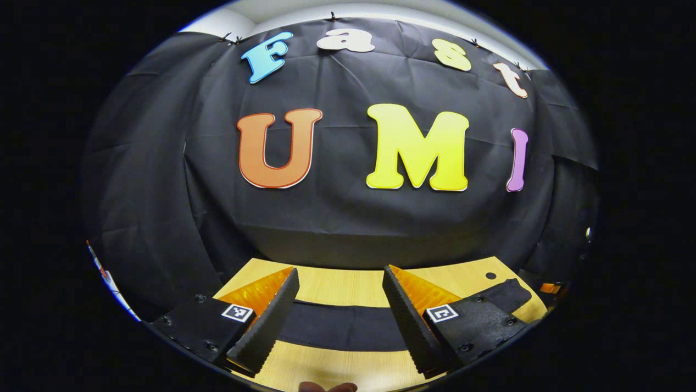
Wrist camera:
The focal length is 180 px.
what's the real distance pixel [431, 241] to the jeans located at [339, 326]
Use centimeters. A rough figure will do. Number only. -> 43
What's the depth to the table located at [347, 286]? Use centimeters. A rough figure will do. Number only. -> 48
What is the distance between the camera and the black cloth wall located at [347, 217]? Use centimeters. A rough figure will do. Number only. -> 52
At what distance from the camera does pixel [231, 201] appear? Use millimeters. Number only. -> 540
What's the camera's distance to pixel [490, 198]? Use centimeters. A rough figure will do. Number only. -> 46
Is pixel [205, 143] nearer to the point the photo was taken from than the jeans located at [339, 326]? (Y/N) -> N.
